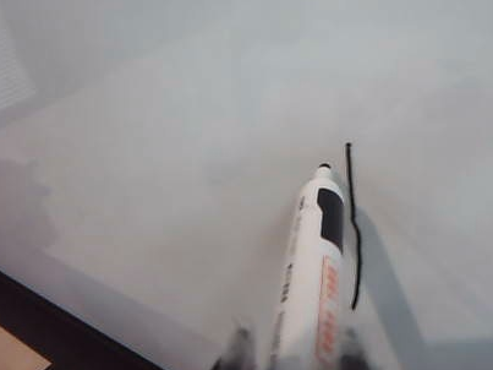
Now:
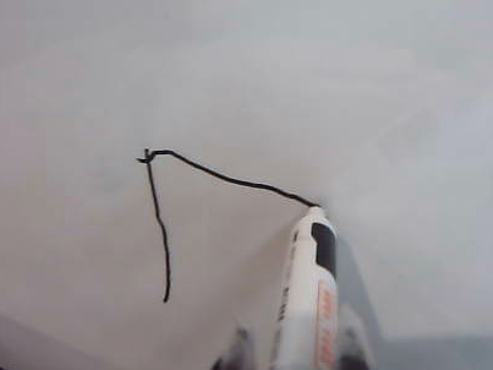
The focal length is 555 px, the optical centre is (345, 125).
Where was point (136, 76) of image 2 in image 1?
[346, 58]
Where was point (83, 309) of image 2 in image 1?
[251, 313]
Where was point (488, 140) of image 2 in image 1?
out of view
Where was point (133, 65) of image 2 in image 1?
[344, 45]
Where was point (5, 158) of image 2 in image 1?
[181, 151]
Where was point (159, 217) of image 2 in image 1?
[354, 221]
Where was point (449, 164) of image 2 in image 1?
out of view
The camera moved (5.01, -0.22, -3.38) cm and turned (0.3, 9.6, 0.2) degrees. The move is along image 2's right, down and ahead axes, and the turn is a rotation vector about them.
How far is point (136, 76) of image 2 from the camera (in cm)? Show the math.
Same point in image 1: (346, 58)
Lens distortion: small
Corrected for the turn = (346, 58) rotated by (-0.3, -9.6, -0.2) degrees = (252, 60)
Parallax in x = 252 - 136 = 116 px
Pixels from centre = 252 - 345 = -93 px
Depth = (focal length × move right - pixels from centre × move ahead) / parallax = (555 × 5.01 - (-93) × (-3.38)) / 116 = (2780.55 - 314.34) / 116 = 2466.21 / 116 = 21.3 cm
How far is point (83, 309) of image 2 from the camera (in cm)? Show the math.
Same point in image 1: (251, 313)
Lens distortion: small
Corrected for the turn = (251, 313) rotated by (-0.3, -9.6, -0.2) degrees = (152, 325)
Parallax in x = 152 - 83 = 69 px
Pixels from centre = 152 - 345 = -193 px
Depth = (focal length × move right - pixels from centre × move ahead) / parallax = (555 × 5.01 - (-193) × (-3.38)) / 69 = (2780.55 - 652.34) / 69 = 2128.21 / 69 = 30.8 cm
